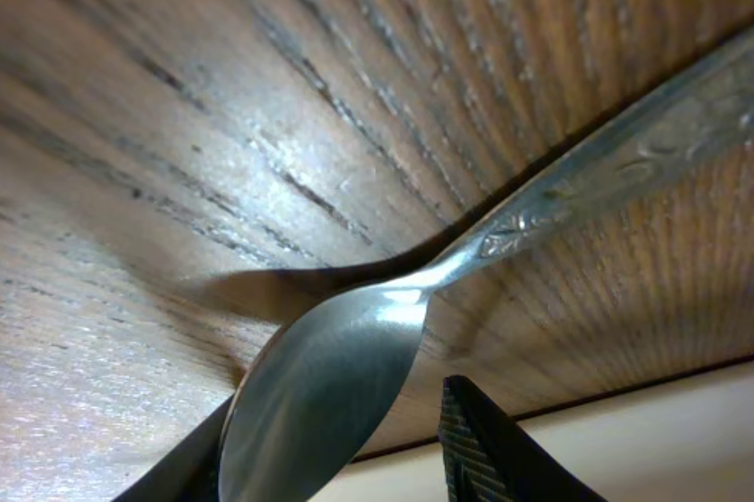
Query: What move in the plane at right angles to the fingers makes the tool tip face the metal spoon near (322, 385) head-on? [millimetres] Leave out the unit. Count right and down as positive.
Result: (-4, -14)
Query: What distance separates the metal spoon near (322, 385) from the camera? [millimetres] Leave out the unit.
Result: 79
